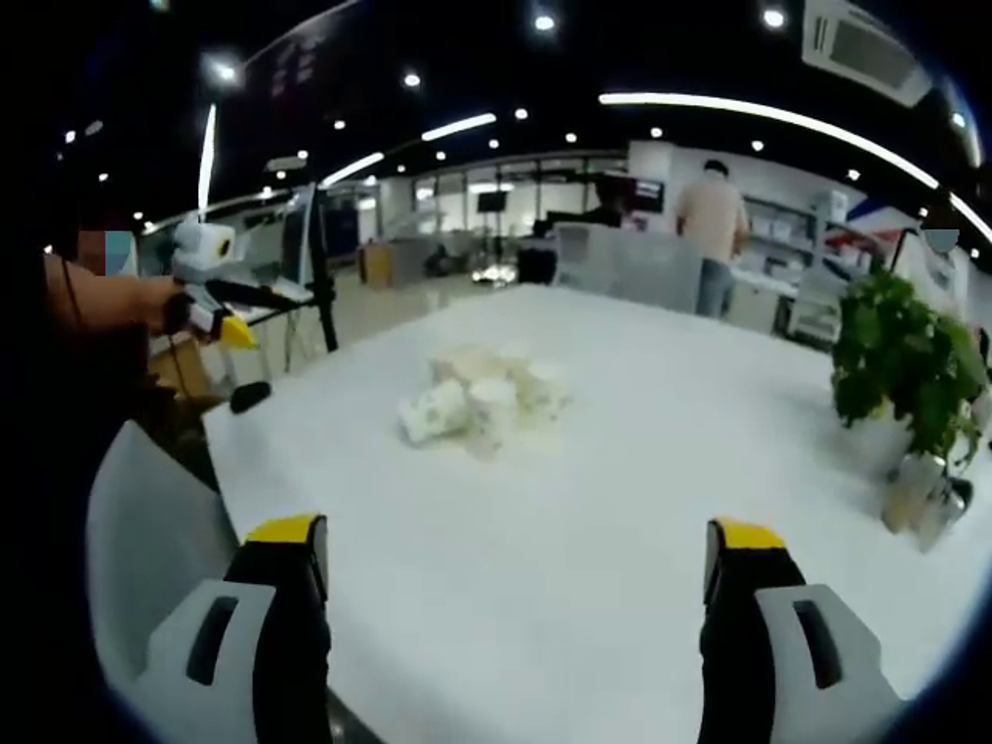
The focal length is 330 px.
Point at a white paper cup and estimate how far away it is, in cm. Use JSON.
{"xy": [439, 414], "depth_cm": 39.5}
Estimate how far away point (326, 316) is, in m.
0.76
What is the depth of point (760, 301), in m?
2.00
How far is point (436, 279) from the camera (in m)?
5.37
